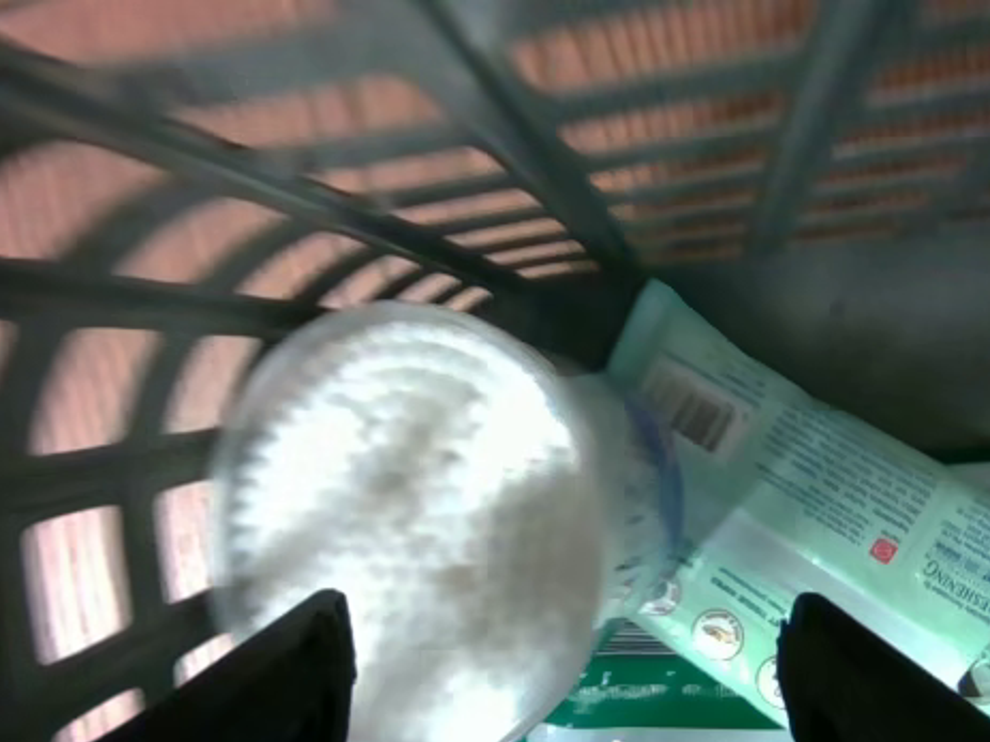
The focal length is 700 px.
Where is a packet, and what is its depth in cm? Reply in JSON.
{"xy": [834, 514], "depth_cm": 17.2}
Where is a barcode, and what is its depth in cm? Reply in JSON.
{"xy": [691, 405], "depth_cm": 18.3}
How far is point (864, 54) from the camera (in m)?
0.07
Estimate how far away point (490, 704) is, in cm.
11.3
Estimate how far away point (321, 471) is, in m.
0.13
